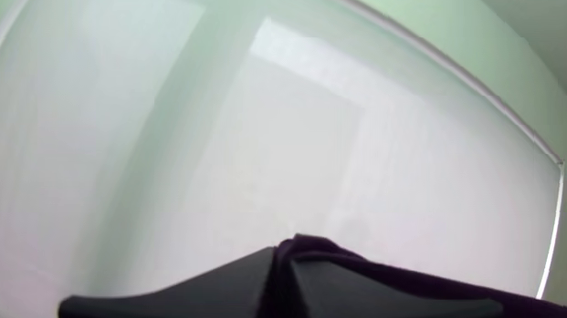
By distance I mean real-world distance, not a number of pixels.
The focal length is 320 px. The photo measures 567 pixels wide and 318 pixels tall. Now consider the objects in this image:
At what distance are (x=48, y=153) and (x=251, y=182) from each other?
44.5 cm

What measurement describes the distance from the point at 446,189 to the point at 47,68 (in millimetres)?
1005

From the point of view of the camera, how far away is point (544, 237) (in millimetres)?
821

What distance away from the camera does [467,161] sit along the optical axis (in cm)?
75.0

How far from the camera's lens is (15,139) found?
0.509 m

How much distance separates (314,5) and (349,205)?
0.478 meters

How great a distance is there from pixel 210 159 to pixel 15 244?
493 millimetres

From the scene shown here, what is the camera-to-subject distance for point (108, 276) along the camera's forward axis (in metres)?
0.534

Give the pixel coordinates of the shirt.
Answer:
(446, 285)

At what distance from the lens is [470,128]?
76.6 centimetres

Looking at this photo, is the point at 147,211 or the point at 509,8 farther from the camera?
the point at 509,8

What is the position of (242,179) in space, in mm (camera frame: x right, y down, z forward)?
(-81, 41, 620)

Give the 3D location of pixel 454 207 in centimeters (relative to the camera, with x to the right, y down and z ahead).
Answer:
(44.3, 12.1, 72.5)

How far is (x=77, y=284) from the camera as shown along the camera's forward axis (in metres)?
0.512

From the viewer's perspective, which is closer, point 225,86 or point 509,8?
point 225,86

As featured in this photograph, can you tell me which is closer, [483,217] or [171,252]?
[171,252]

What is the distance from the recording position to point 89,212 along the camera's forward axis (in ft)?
1.775

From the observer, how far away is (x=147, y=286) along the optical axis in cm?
55.1
